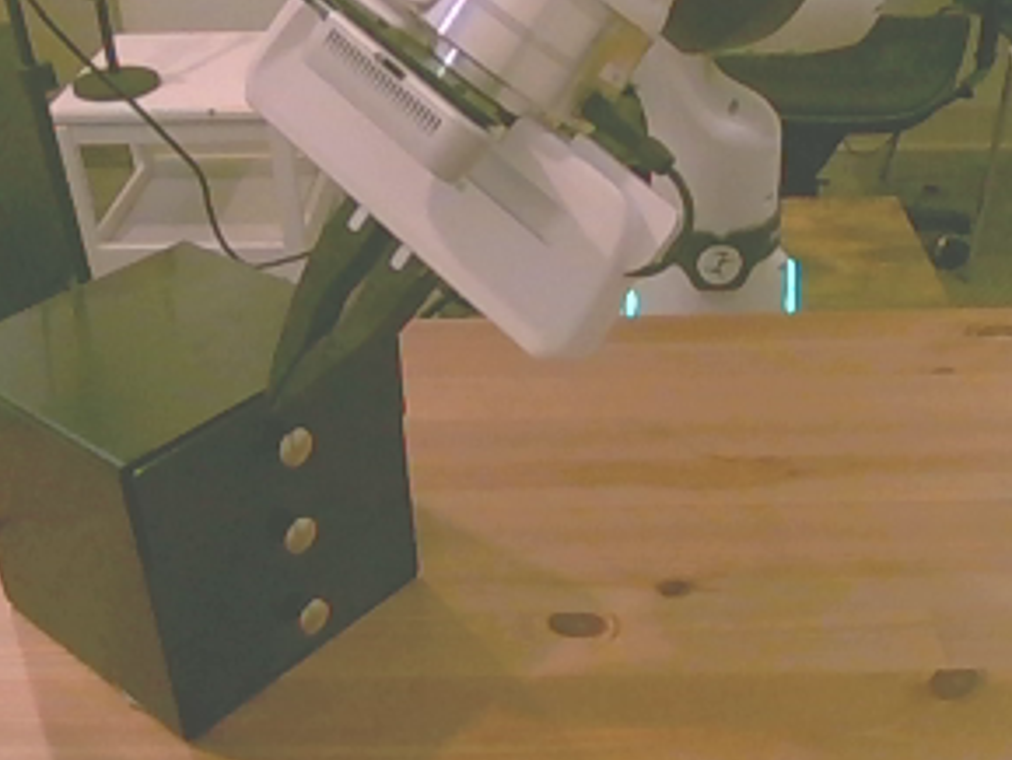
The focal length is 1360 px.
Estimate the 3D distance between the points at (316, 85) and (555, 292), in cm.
14.5
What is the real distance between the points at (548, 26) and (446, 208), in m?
0.08
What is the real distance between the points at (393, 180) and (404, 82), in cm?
4.1
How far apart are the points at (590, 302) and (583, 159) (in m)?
0.06
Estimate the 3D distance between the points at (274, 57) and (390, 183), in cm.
8.3
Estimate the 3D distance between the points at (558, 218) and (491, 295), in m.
0.04
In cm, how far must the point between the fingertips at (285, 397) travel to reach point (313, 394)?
1.4
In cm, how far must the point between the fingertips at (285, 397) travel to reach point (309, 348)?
3.2
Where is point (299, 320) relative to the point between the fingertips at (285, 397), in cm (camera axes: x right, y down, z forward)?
0.9, -3.3, -1.7
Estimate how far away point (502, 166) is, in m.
0.54
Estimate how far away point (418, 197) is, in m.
0.56
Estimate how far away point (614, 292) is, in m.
0.53
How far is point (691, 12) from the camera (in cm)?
61.4
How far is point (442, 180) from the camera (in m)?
0.55
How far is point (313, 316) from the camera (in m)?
0.59
